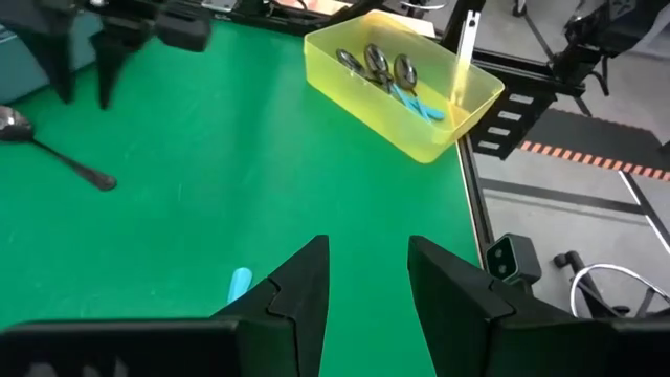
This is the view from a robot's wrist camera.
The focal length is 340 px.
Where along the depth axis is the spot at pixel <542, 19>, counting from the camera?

Roughly 318.3 centimeters from the viewpoint.

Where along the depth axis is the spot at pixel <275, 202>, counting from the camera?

Roughly 37.5 centimeters from the viewpoint.

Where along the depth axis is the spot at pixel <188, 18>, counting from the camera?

Roughly 24.1 centimeters from the viewpoint.

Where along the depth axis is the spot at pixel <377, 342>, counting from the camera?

Roughly 30.1 centimeters from the viewpoint.

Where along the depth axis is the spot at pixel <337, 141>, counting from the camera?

Roughly 45.2 centimeters from the viewpoint.

